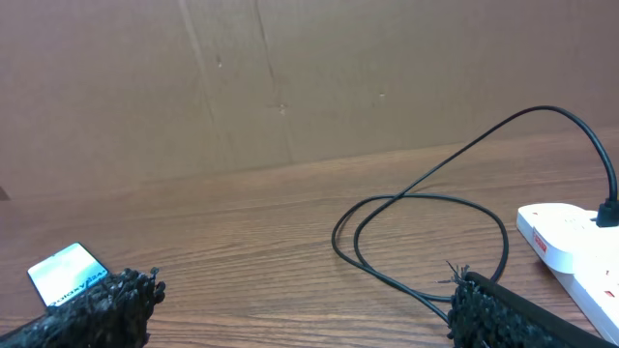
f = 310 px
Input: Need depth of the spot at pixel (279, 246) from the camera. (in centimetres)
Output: 42.2 cm
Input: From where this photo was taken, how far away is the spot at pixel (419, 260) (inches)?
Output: 13.6 in
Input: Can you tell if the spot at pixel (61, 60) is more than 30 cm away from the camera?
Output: yes
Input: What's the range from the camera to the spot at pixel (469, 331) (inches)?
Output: 3.5 in
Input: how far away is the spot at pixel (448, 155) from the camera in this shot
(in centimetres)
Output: 55.3 cm
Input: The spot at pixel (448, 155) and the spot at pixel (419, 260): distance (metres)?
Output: 0.274 m
